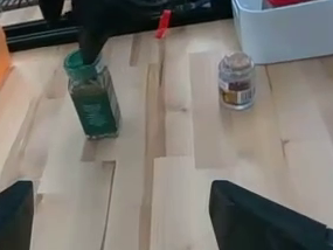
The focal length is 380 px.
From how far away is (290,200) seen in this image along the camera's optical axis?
37.7 centimetres

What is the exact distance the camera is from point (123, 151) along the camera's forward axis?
0.448 m

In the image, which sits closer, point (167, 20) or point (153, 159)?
point (153, 159)

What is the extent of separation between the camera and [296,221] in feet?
0.279

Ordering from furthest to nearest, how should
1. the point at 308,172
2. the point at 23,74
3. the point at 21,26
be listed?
1. the point at 21,26
2. the point at 23,74
3. the point at 308,172

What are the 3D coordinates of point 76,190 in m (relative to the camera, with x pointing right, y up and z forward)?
(-0.100, -0.074, 0.412)

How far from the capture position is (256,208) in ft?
0.296

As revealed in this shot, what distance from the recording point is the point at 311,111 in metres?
0.460

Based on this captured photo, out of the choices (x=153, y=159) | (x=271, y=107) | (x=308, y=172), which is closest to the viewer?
(x=308, y=172)

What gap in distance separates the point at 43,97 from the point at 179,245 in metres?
0.315

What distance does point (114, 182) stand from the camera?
0.415 meters

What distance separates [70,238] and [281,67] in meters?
0.342

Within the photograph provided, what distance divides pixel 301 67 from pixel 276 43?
4.6 centimetres

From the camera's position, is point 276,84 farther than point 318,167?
Yes

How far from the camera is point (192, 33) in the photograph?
618mm

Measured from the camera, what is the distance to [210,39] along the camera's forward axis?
0.596 metres

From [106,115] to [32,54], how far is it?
29.2 centimetres

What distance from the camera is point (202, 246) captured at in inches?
13.78

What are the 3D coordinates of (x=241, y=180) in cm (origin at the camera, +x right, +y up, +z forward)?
(7.2, -5.5, 39.9)

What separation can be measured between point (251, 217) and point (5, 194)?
58 millimetres

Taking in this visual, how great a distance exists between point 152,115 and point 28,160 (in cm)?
16.7

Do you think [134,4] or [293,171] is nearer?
[134,4]

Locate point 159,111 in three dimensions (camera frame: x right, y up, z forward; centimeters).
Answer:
(-1.1, 1.7, 49.2)
